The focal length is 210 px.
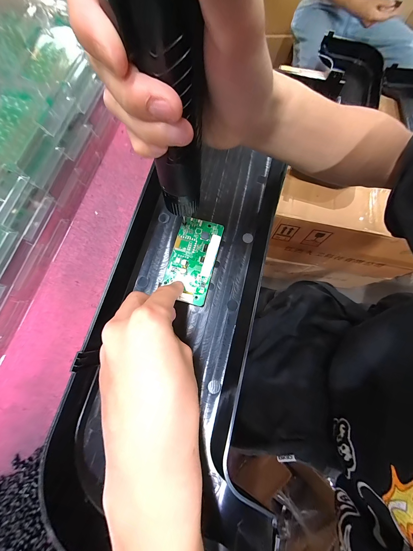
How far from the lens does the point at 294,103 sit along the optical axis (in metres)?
0.148

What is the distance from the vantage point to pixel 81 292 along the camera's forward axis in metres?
0.234

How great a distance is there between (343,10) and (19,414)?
1376 millimetres

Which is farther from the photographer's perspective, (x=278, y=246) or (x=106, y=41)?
(x=278, y=246)

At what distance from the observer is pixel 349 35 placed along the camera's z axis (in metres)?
0.821

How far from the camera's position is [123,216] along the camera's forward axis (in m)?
0.258

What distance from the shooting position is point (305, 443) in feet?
1.097

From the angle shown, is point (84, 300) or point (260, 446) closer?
point (84, 300)

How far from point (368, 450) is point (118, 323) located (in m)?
0.280

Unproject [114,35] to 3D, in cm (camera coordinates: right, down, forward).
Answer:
(-3.6, -9.3, 8.3)

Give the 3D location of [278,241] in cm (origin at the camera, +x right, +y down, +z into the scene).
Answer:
(21.8, -10.4, 65.0)

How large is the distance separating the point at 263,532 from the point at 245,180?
13.29 inches

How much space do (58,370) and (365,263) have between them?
2.647ft

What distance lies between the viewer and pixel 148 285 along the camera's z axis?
0.233 meters

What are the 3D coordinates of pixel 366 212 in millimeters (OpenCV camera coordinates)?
(404, -160, 539)

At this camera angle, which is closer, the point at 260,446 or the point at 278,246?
the point at 260,446

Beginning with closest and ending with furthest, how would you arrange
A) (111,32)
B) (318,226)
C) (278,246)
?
(111,32), (318,226), (278,246)

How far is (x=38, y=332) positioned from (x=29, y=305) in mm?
32

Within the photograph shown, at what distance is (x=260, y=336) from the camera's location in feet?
1.304

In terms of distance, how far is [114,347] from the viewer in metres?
0.134

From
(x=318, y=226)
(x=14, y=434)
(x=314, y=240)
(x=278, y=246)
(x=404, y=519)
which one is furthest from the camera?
(x=278, y=246)

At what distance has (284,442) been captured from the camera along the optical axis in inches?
14.08

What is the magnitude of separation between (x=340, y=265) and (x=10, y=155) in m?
0.832
